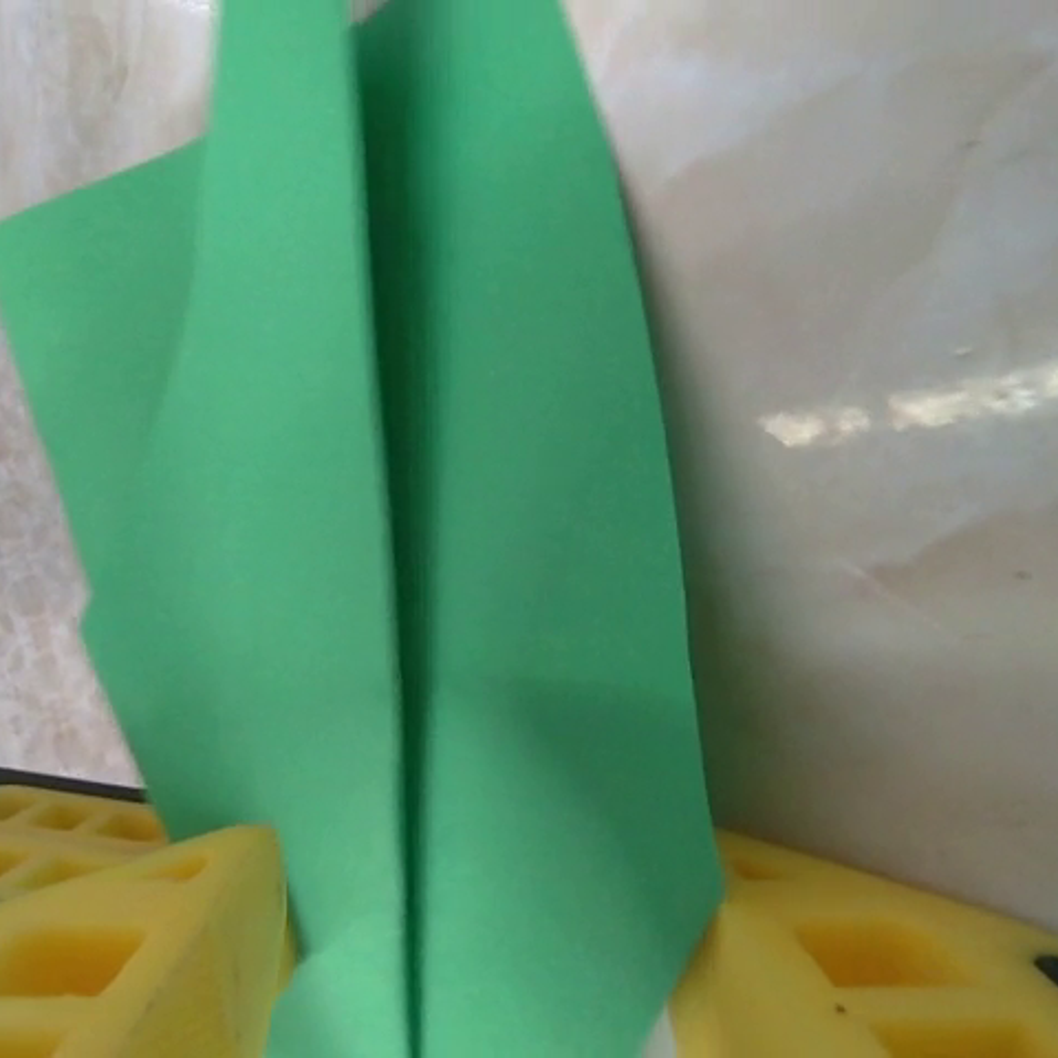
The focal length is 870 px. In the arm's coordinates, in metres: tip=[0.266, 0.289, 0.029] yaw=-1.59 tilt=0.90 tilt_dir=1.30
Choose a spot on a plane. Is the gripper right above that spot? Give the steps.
Plane: pixel (422, 549)
Spot straight below the gripper: (473, 865)
Offset right in the image ≈ -0.010 m
Offset up in the image ≈ 0.033 m
Image right, in the arm's axes = (cos(yaw), sin(yaw)) = (cos(-1.59), sin(-1.59)) = (-0.019, -1.000)
Image up, in the arm's axes = (-sin(yaw), cos(yaw)) = (1.000, -0.019)
Move = offset right × image right + offset up × image up = -0.010 × (-0.019, -1.000) + 0.033 × (1.000, -0.019) = (0.033, 0.009) m
Target = tip + move = (0.266, 0.289) + (0.033, 0.009) = (0.299, 0.298) m
Distance to move = √(0.033² + 0.009²) = 0.034 m
Lined up (within 0.02 m)? 0.034 ≥ 0.02, so no
